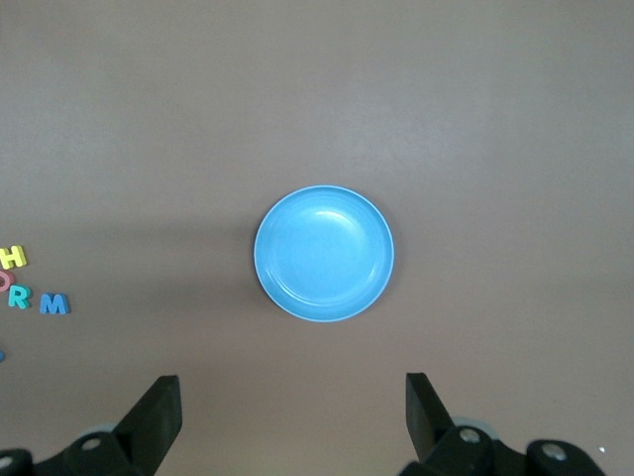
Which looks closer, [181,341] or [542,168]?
[542,168]

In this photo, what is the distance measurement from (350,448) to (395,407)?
0.103 metres

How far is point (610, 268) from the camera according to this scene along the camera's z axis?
0.571 metres

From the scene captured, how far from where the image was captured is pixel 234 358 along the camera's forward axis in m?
0.596

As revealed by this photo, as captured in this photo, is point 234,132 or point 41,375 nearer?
point 234,132

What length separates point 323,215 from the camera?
0.557 metres

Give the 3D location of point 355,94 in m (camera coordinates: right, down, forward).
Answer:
(0.050, -0.202, 0.533)

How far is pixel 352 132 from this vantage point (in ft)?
1.777

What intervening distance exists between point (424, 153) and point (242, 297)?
1.118ft

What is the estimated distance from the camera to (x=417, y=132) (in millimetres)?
541

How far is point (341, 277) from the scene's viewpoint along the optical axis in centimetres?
57.1

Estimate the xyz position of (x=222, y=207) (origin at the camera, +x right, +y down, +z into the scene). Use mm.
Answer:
(-141, -46, 559)

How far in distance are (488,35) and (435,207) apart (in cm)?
24.5

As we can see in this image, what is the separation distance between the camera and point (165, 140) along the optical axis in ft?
1.784

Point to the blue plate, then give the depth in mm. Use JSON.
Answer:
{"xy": [324, 253], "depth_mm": 566}

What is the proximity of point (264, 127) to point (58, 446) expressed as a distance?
24.16 inches

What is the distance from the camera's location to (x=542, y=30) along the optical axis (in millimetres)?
518
